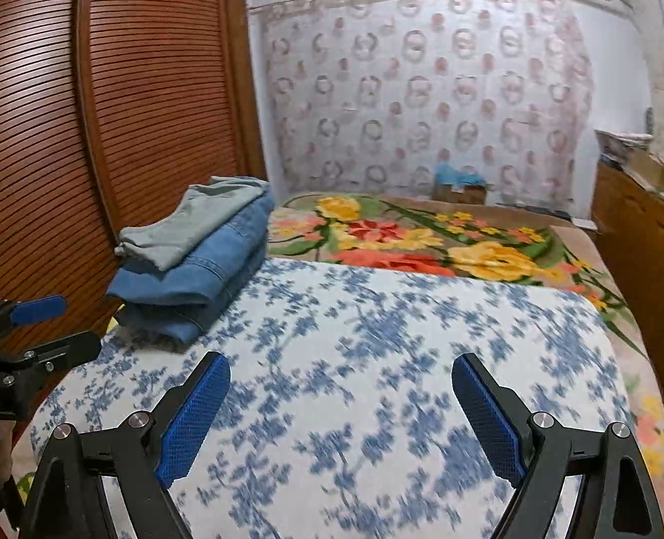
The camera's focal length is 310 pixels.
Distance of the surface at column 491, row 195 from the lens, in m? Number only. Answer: 1.75
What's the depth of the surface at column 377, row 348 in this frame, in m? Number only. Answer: 0.38
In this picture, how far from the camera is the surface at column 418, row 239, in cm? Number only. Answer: 102
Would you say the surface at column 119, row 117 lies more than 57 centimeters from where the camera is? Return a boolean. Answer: true
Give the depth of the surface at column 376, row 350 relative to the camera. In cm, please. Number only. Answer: 38
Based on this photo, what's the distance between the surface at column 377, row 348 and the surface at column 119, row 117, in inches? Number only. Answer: 41
